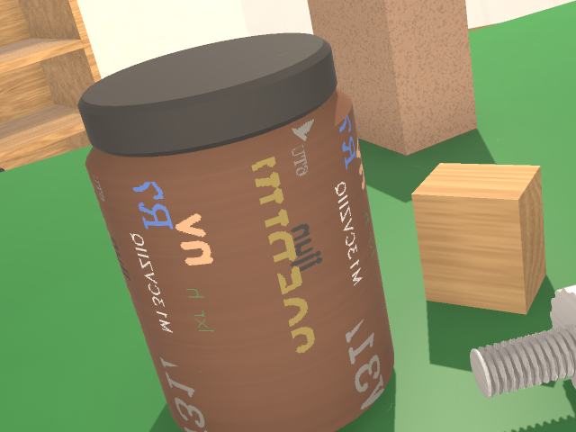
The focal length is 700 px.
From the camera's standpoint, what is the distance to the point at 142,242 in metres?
0.199

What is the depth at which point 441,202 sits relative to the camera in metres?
0.267

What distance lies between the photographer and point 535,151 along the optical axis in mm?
411

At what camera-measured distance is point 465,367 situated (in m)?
0.249

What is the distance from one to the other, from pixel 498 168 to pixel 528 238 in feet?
0.103

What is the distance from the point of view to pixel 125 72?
230 mm

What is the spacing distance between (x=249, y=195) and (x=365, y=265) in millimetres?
53

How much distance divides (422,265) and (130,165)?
14.0 cm

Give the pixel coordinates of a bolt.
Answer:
(531, 353)

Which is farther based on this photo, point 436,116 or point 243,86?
point 436,116

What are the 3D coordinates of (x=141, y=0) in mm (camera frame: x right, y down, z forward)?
(-734, -1082, 3489)

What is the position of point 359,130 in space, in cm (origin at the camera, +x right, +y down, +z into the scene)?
(5.0, -6.0, 48.8)

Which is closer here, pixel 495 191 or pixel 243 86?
pixel 243 86

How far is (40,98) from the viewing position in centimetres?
172.9

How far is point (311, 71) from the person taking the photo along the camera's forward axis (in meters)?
0.192

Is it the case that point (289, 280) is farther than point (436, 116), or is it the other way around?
point (436, 116)

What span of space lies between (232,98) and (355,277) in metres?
0.070

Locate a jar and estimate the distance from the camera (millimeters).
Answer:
(244, 232), 191 millimeters

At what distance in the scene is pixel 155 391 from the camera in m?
0.273
